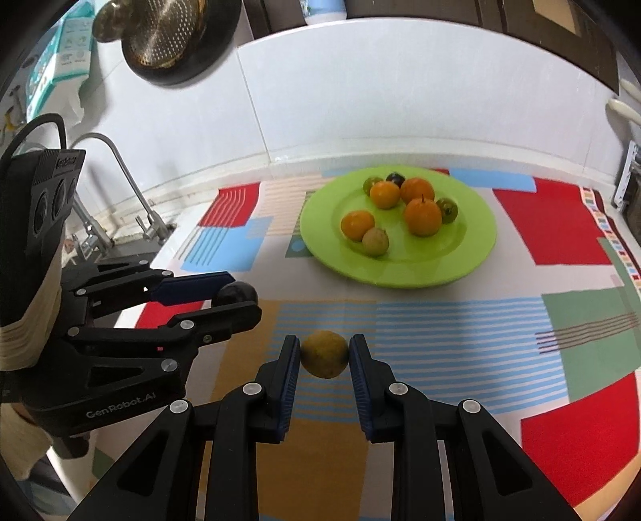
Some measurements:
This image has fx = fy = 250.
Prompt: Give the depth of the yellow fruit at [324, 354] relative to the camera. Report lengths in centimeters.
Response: Approximately 11.4 cm

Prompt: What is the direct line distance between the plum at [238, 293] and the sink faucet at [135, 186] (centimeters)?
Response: Approximately 35.6 cm

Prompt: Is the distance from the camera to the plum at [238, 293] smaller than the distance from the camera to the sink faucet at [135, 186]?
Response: Yes

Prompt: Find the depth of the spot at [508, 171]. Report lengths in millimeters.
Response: Approximately 281 mm

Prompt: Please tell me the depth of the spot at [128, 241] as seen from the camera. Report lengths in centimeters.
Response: Approximately 43.9 cm

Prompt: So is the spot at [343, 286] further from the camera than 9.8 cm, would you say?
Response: Yes

